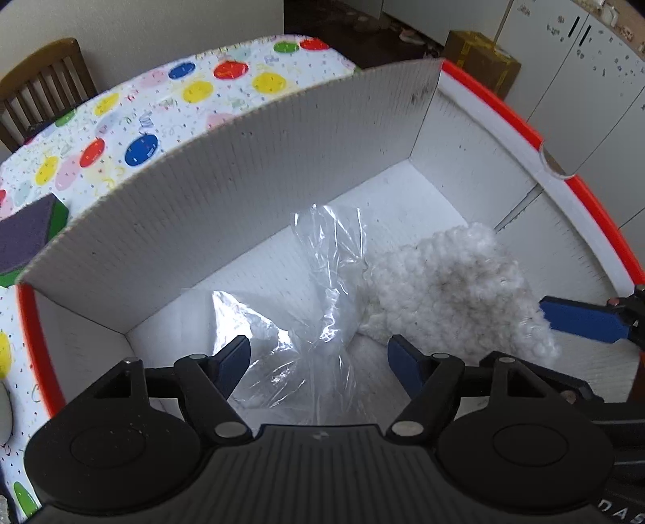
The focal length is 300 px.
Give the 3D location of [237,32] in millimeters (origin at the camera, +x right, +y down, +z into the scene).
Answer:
(-292, -836, 797)

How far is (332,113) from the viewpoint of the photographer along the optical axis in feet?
0.476

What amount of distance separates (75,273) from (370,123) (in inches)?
7.20

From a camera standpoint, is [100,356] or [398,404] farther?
[398,404]

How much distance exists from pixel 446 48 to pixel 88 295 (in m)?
1.755

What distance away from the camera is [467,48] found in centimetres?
106.3

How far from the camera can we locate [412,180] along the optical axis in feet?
0.764

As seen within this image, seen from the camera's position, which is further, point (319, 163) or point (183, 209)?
point (319, 163)

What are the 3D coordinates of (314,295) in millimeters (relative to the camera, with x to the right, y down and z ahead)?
(-3, 17, 192)

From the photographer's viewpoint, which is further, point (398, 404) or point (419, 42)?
point (419, 42)

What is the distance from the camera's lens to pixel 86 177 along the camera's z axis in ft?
0.734

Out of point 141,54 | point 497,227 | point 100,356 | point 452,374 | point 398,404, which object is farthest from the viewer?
point 141,54

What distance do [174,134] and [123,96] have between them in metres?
0.138

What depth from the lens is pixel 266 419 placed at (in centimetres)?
15.6

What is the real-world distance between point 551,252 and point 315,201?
6.66 inches

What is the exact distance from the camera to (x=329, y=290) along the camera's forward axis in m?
0.158

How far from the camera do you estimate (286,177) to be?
0.537 feet

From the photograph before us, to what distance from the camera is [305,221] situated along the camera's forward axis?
164 millimetres

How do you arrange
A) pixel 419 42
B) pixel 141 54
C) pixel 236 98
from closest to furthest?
pixel 236 98 < pixel 141 54 < pixel 419 42

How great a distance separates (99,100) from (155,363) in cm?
35.6

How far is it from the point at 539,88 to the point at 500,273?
5.499ft

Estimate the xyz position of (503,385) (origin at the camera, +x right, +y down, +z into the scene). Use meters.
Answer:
(0.051, 0.033, 0.068)

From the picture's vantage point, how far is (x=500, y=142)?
5.99 inches
